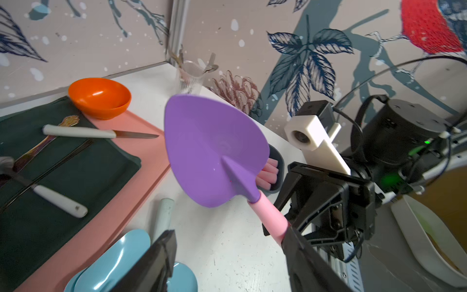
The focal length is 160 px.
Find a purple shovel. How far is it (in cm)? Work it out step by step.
Position in the image: (216, 143)
Opposite edges: (207, 206), (250, 119)
Span in pixels = √((250 − 207)² + (206 − 119)²) = 97 px
True span ≈ 7.4 cm
Depth = focal length × true span / span in pixels = 160 × 7.4 / 97 = 12.2 cm
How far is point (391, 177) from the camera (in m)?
0.227
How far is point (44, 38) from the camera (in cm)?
37.3
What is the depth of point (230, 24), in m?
0.611
